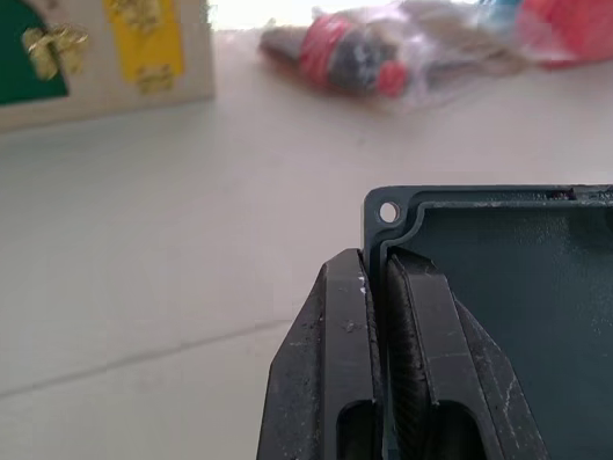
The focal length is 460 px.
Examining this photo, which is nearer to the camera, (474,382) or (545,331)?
(474,382)

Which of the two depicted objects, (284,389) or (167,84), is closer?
(284,389)

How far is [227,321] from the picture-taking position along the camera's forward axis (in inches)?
9.78

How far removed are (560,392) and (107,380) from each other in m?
0.198

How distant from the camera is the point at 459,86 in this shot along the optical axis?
44.5 centimetres

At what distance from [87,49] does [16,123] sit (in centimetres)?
8.0

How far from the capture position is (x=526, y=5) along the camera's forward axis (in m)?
0.469

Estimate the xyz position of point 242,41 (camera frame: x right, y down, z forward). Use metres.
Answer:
(-0.063, -0.187, 0.451)

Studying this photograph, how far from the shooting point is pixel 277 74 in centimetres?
43.7

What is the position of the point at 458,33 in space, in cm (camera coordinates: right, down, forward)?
(15.8, -20.5, 46.3)

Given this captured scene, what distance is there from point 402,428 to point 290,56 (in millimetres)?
396

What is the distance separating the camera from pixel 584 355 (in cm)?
10.3

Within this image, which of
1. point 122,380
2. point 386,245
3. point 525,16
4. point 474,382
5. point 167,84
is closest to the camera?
point 474,382

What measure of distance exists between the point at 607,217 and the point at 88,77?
36.0 cm

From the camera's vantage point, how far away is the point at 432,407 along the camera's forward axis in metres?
0.057

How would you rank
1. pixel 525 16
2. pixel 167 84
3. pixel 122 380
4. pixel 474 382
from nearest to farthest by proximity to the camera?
pixel 474 382 → pixel 122 380 → pixel 167 84 → pixel 525 16

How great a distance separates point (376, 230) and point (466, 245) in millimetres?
26

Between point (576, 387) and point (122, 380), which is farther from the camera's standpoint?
point (122, 380)

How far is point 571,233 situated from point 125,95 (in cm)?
35.6

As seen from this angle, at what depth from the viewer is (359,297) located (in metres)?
0.075

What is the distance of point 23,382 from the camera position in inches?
8.66

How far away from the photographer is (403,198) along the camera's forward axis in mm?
91

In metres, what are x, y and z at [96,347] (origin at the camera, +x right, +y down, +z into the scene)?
(-0.105, 0.059, 0.235)
